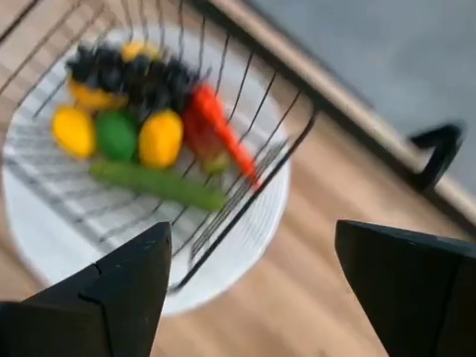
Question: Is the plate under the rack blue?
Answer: No, it's white.

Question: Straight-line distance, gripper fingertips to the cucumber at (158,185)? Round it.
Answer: The fingertips are 28 cm from the cucumber at (158,185).

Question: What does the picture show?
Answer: A robot gripper's dark fingers are above a wooden surface, near a black wire rack and a white round plate with colorful toy-like fruits and vegetables.

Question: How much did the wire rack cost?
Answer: Can't tell from the photo.

